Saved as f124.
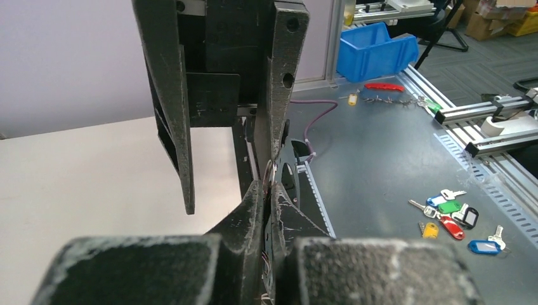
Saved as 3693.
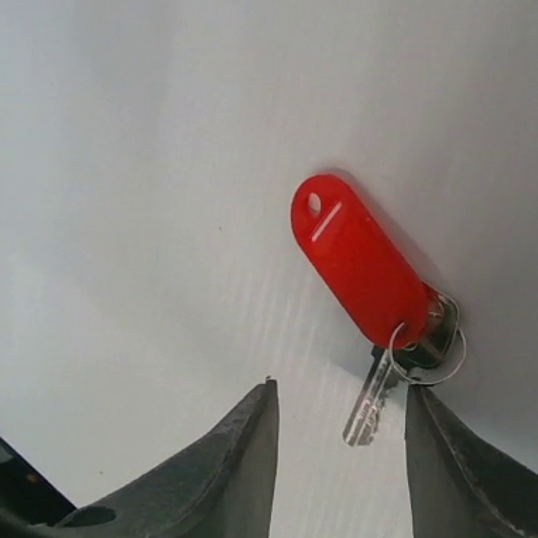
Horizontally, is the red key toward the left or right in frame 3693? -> Right
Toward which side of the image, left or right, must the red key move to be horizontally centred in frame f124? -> Left
